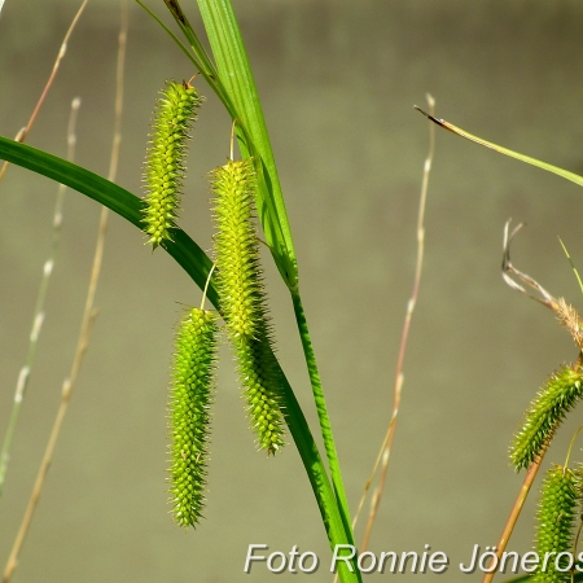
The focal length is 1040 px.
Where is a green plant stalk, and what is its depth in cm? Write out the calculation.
Position in the image: (321, 408)
Opposite edges: (296, 294), (350, 538)
Size in pixels = sqrt((350 - 296)**2 + (538 - 294)**2) = 250 px
Real size ~ 5.1 cm
Depth = focal length * real size / size in pixels = 1040 * 5.1 / 250 = 21.2 cm
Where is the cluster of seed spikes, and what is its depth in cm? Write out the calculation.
Position in the image: (205, 323)
Opposite edges: (189, 86), (197, 521)
Size in pixels = sqrt((197 - 189)**2 + (521 - 86)**2) = 435 px
Real size ~ 8.3 cm
Depth = focal length * real size / size in pixels = 1040 * 8.3 / 435 = 19.8 cm
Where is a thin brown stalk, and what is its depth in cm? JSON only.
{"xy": [33, 334], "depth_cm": 29.1}
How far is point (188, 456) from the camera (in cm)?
20.1
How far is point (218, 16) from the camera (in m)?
0.202
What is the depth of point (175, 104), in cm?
19.6
